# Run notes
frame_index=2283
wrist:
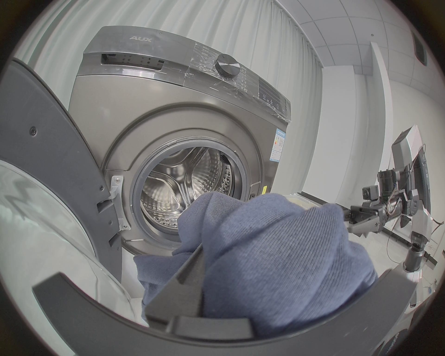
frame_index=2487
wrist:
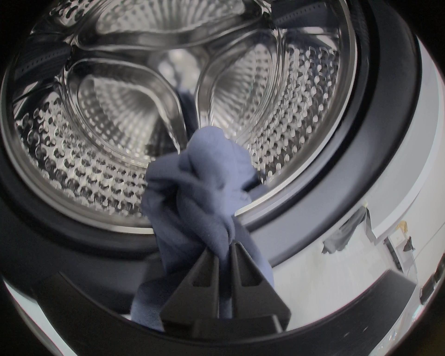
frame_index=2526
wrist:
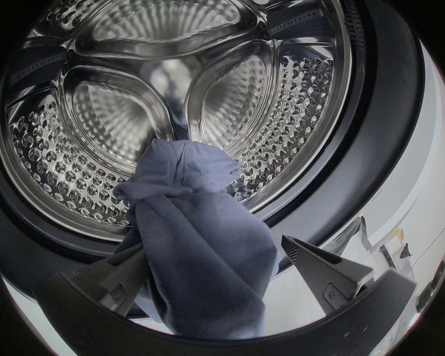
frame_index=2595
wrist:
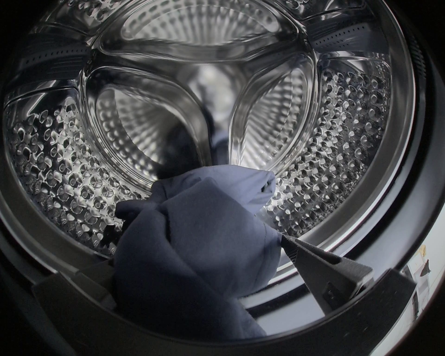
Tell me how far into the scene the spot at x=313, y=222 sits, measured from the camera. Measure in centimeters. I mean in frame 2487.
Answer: 11 centimetres
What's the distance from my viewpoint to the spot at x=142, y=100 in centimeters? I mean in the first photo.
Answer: 16 centimetres
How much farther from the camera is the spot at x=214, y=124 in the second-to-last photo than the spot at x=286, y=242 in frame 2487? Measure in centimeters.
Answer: 17 centimetres
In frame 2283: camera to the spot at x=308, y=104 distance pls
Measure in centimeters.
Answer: 145 centimetres
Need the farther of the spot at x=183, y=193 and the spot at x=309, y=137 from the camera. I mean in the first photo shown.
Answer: the spot at x=309, y=137
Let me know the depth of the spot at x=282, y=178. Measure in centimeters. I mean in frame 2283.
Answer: 160 centimetres
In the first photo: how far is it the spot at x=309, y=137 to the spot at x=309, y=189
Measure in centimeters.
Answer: 102 centimetres
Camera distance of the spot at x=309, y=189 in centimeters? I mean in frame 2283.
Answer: 206 centimetres
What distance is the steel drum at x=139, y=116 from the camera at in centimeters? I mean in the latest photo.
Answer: 17 centimetres
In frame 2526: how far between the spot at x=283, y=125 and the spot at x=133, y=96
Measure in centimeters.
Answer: 33 centimetres
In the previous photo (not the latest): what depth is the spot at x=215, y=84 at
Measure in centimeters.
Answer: 21 centimetres
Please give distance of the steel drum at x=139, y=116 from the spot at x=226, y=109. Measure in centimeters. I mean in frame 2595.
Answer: 15 centimetres
